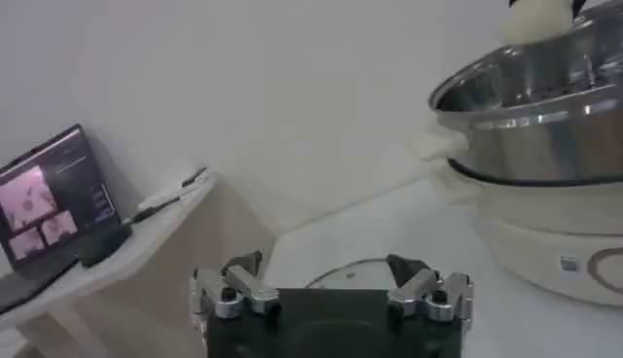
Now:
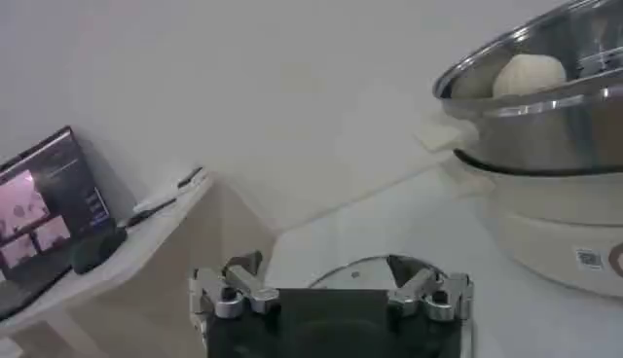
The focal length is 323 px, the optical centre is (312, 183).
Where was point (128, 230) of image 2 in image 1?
[132, 226]
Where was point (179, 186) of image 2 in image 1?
[183, 185]
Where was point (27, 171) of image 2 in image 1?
[37, 167]
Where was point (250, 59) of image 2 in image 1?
[256, 64]
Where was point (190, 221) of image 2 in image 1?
[193, 219]
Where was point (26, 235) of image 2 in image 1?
[34, 229]
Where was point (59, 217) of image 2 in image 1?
[67, 212]
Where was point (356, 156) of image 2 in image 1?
[357, 160]
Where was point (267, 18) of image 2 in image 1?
[273, 25]
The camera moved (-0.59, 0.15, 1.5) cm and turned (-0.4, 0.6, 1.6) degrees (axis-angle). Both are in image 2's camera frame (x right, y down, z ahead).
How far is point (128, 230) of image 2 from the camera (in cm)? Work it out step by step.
In image 1: (132, 226)
Lens distortion: small
Without the rotation = (132, 226) rotated by (0.4, -0.6, -1.6) degrees = (129, 229)
Disparity in x = 129 - 128 = 1 px, too small to triangulate
Estimated depth: about 64.0 cm
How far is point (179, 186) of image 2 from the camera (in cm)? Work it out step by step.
In image 1: (183, 185)
Lens distortion: small
Without the rotation = (183, 185) rotated by (0.4, -0.6, -1.6) degrees = (179, 186)
Disparity in x = 179 - 179 = 0 px, too small to triangulate
Estimated depth: about 68.4 cm
